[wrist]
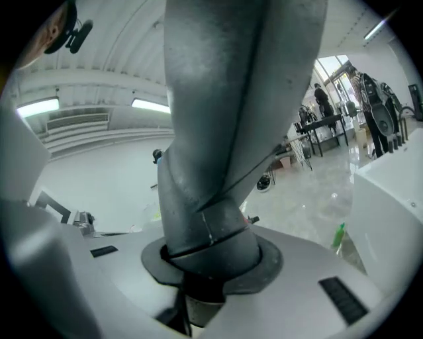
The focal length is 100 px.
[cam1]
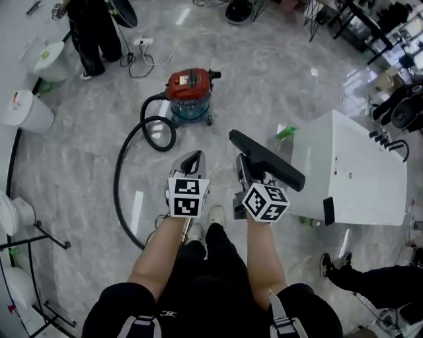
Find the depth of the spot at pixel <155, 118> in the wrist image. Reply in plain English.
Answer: The distance between the lens and the spot at pixel <155, 118> in the wrist image is 8.8 feet.
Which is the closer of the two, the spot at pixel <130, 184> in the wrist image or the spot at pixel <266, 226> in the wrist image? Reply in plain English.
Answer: Between the spot at pixel <130, 184> in the wrist image and the spot at pixel <266, 226> in the wrist image, the one more in the foreground is the spot at pixel <266, 226> in the wrist image.
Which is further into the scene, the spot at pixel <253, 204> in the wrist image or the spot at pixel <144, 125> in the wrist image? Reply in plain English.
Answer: Measured from the camera, the farther of the spot at pixel <253, 204> in the wrist image and the spot at pixel <144, 125> in the wrist image is the spot at pixel <144, 125> in the wrist image.
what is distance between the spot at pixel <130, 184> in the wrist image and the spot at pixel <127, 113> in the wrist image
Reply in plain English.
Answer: The real-world distance between the spot at pixel <130, 184> in the wrist image and the spot at pixel <127, 113> in the wrist image is approximately 5.8 feet.
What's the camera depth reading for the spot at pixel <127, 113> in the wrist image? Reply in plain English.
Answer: The spot at pixel <127, 113> in the wrist image appears at a camera distance of 6.1 feet.
